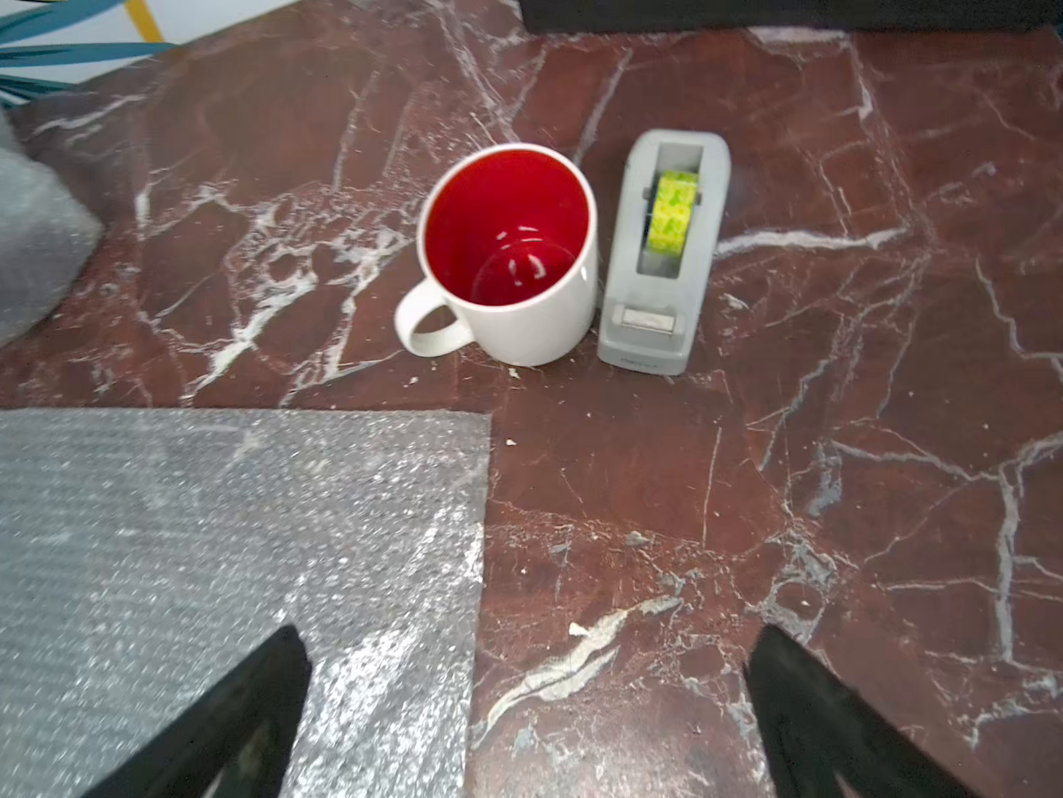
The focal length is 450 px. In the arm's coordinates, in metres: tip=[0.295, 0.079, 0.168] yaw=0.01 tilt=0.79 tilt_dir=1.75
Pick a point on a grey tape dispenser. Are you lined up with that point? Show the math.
Grey tape dispenser: pixel (646, 324)
Going straight down, the gripper lands at: (577, 589)
Offset right in the image ≈ 0.042 m
Offset up in the image ≈ 0.121 m
Image right, in the arm's axes = (cos(yaw), sin(yaw)) = (cos(0.01), sin(0.01)) = (1.000, 0.010)
Image up, in the arm's axes = (-sin(yaw), cos(yaw)) = (-0.010, 1.000)
Move = offset right × image right + offset up × image up = 0.042 × (1.000, 0.010) + 0.121 × (-0.010, 1.000) = (0.041, 0.121) m
New position = tip + move = (0.295, 0.079) + (0.041, 0.121) = (0.336, 0.200) m
Length of the move = √(0.041² + 0.121²) = 0.128 m
Lined up (within 0.02 m)? 0.128 ≥ 0.02, so no
